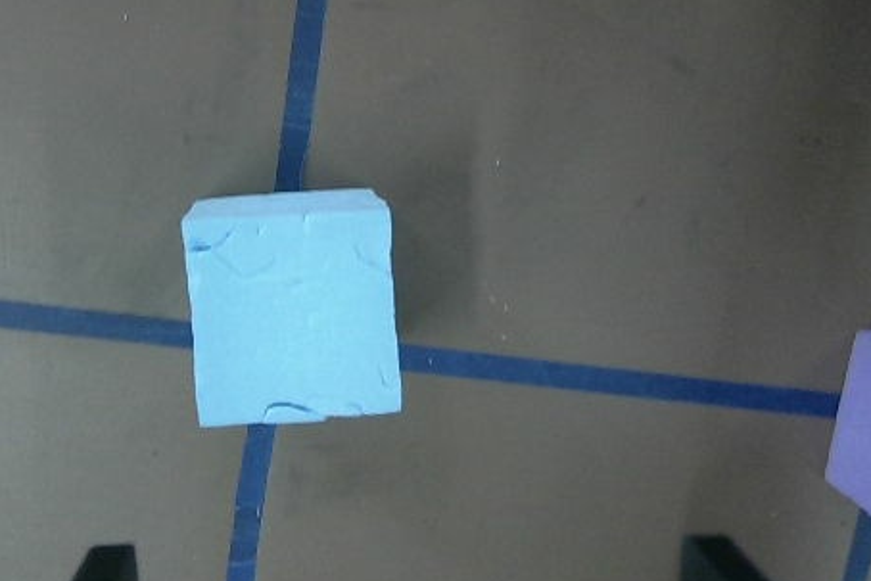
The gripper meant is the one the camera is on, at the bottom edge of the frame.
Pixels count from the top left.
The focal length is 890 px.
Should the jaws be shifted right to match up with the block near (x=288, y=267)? No
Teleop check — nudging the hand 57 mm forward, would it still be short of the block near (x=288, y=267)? Yes
